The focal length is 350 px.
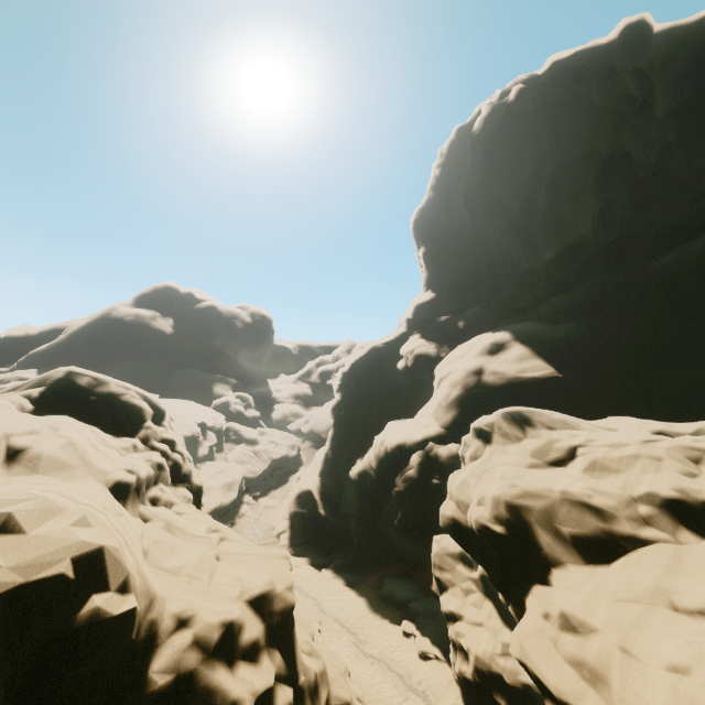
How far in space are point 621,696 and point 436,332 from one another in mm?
28442

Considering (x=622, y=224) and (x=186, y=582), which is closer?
(x=186, y=582)

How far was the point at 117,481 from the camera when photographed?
799 centimetres

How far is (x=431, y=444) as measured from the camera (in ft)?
73.5

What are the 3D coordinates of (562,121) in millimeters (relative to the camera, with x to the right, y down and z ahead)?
(17245, -18965, 28969)

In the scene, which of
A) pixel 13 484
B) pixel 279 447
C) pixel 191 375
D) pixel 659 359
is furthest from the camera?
pixel 191 375

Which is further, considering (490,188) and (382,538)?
(490,188)

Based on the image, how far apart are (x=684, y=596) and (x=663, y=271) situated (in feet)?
80.6

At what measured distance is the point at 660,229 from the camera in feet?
89.9

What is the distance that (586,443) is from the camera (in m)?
11.2

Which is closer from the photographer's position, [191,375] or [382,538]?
[382,538]

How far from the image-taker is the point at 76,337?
6956cm

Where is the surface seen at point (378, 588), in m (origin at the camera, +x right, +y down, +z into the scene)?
(1.82, 16.59, 24.75)

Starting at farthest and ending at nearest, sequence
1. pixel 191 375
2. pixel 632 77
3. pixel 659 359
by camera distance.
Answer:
1. pixel 191 375
2. pixel 632 77
3. pixel 659 359

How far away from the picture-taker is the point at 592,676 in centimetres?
649

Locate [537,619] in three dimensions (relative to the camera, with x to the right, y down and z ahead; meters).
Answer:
(4.10, 5.93, 7.82)

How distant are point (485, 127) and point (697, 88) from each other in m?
16.4

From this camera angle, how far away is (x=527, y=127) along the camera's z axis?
29.8 metres

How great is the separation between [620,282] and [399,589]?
26.3 m

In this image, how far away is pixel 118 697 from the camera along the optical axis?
5031 mm

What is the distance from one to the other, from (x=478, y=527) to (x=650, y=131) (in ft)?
115

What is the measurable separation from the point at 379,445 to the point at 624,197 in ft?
89.2

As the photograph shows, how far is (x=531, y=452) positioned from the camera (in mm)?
11992
